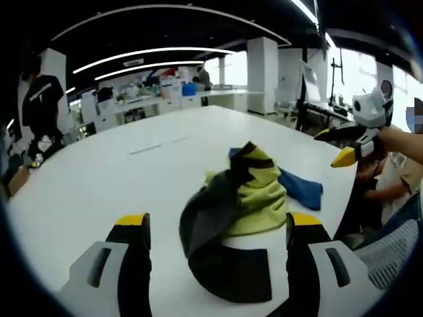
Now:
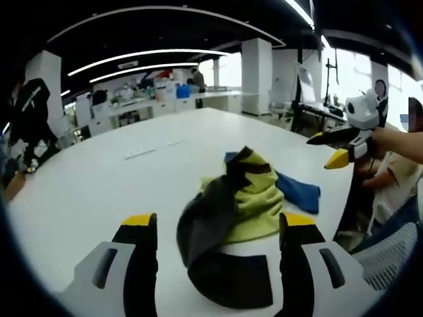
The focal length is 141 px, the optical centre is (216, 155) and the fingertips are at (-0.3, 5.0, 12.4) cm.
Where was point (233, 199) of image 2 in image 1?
[236, 193]
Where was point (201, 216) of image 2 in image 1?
[205, 208]
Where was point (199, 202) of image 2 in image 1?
[203, 195]
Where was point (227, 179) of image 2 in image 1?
[231, 174]
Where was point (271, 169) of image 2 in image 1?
[274, 165]
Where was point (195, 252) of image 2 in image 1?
[196, 243]
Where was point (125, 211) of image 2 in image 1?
[127, 208]
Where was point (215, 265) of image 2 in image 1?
[218, 257]
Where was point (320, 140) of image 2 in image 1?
[327, 137]
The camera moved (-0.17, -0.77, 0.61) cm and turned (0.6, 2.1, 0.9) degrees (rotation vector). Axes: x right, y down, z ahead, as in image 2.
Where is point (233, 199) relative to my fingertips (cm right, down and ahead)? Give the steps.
Match in image 1: (236, 193)
Lens distortion: small
With the camera's turn undone = (236, 193) rotated by (-0.6, -2.1, -0.9) degrees = (231, 194)
Disparity in y = 194 − 199 = -5 px, too small to triangulate
Estimated depth ≈ 24.6 cm
Right of the camera ≈ 3.0 cm
Down from the camera ≈ 7.9 cm
Offset = (right, down, depth) − fingertips = (3.0, 7.9, 24.6) − (-0.3, 5.0, 12.4) = (3.3, 2.9, 12.2) cm
Is that point where the fingertips would close? no
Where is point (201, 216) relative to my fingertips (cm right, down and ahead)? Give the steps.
Match in image 1: (205, 208)
Lens distortion: small
With the camera's turn undone = (205, 208) rotated by (-0.6, -2.1, -0.9) degrees = (201, 210)
Disparity in y = 210 − 216 = -6 px, too small to triangulate
Estimated depth ≈ 21.9 cm
Right of the camera ≈ -2.5 cm
Down from the camera ≈ 10.1 cm
Offset = (right, down, depth) − fingertips = (-2.5, 10.1, 21.9) − (-0.3, 5.0, 12.4) = (-2.2, 5.1, 9.5) cm
Is that point where the fingertips would close? no
